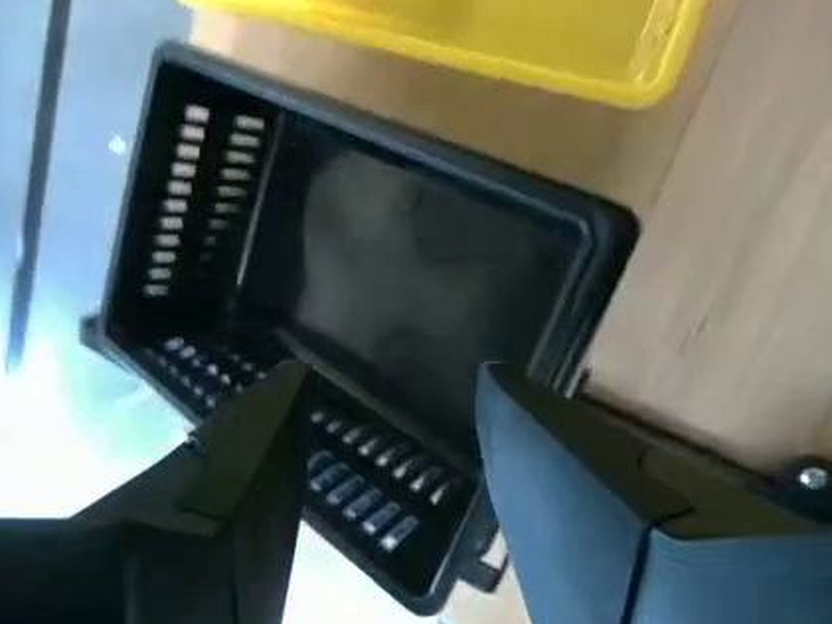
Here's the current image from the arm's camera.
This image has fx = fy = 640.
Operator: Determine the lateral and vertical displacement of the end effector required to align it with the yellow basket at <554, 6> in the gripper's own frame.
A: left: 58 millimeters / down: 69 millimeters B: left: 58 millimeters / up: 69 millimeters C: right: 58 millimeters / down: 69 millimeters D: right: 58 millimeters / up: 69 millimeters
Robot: D
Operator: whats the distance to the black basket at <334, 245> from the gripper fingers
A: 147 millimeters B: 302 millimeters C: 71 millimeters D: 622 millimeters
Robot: A
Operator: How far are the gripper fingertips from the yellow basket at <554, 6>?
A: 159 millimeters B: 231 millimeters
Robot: A
